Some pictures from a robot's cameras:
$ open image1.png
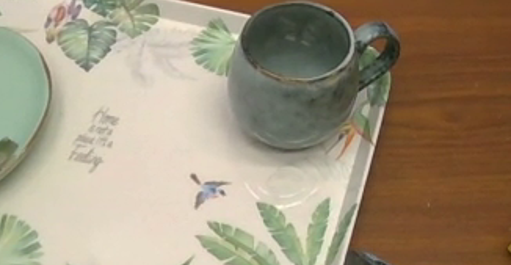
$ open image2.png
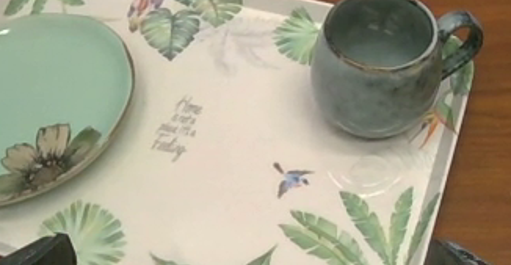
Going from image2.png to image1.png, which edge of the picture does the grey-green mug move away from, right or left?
right
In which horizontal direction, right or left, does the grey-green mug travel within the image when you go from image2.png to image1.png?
left
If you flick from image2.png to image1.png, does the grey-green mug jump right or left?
left
